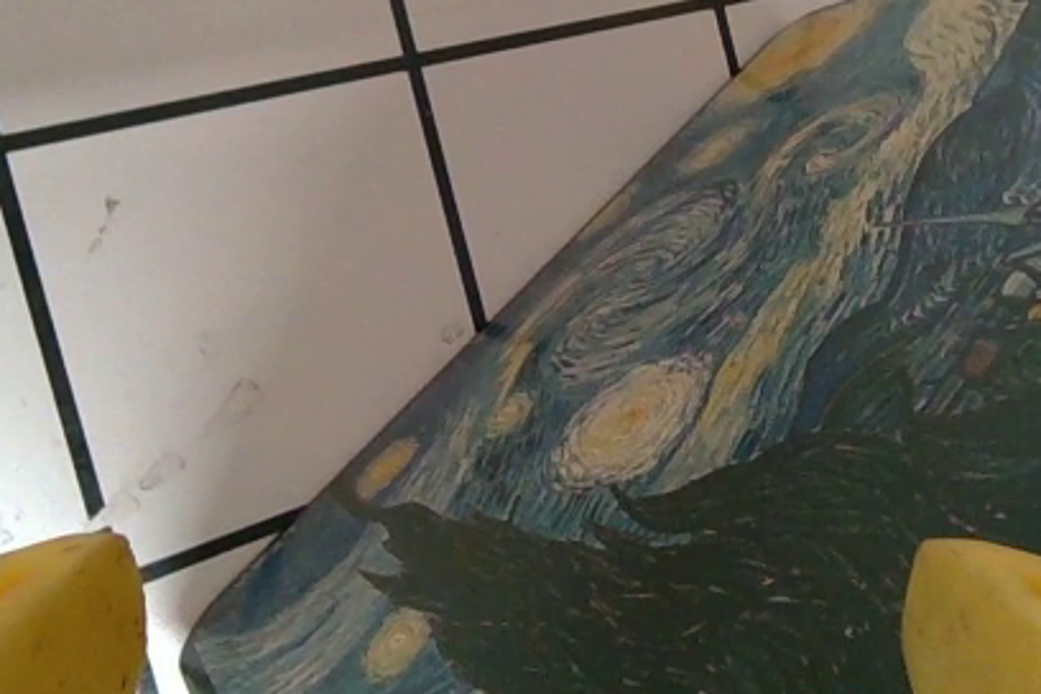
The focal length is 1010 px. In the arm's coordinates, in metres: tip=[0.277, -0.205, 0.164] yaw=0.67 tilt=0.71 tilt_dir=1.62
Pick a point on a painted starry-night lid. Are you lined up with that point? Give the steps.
Painted starry-night lid: at (947, 279)
Where the gripper would land if lowered vertically: (215, 424)
Offset right in the image: about 0.081 m
Offset up in the image: about 0.030 m
Image right, in the arm's axes = (cos(yaw), sin(yaw)) = (cos(0.67), sin(0.67)) = (0.784, 0.621)
Image up, in the arm's axes = (-sin(yaw), cos(yaw)) = (-0.621, 0.784)
Move = offset right * image right + offset up * image up = 0.081 * (0.784, 0.621) + 0.030 * (-0.621, 0.784) = (0.045, 0.074) m
Goal = tip + move = (0.277, -0.205) + (0.045, 0.074) = (0.322, -0.131) m
Distance to move = sqrt(0.045^2 + 0.074^2) = 0.087 m
Lined up (within 0.02 m)? 0.087 >= 0.02, so no
